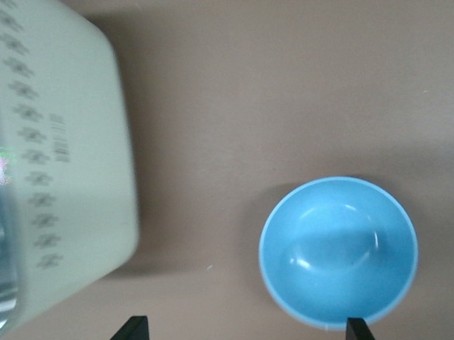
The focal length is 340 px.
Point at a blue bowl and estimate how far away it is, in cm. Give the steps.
Location: (339, 239)
Edge pixels: (261, 271), (415, 233)
Apparent size = sqrt((415 - 261)**2 + (271 - 233)**2) = 159 px
Real size ~ 14.0 cm
Distance from the camera = focal length * real size / apparent size = 340 * 14.0 / 159 = 29.9 cm
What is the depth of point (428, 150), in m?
0.323
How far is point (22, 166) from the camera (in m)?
0.197
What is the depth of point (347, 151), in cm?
32.9
